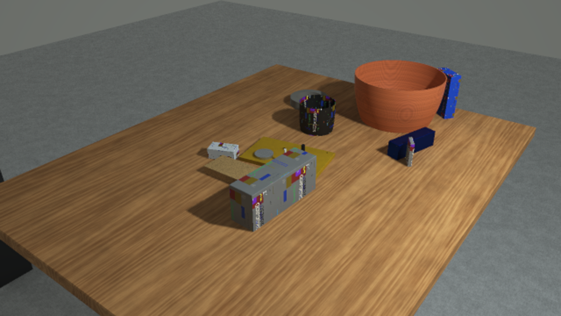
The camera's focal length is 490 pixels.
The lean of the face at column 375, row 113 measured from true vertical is 13 deg.
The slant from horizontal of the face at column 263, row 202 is 90 deg.
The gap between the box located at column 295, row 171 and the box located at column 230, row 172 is 2 inches.
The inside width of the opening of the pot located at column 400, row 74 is 9 inches.
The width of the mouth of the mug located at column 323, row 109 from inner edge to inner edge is 4 inches.
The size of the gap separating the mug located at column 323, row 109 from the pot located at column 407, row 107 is 3 inches.
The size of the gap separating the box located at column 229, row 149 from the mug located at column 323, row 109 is 8 inches.
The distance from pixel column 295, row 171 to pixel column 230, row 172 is 7 inches.
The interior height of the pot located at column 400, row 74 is 5 inches.
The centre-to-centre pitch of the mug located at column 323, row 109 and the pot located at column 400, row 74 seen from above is 9 inches.
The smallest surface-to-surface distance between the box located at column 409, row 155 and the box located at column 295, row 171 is 10 inches.
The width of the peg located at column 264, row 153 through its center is 2 inches.
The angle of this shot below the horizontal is 29 deg.
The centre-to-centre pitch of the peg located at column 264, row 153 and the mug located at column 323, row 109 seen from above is 9 inches.
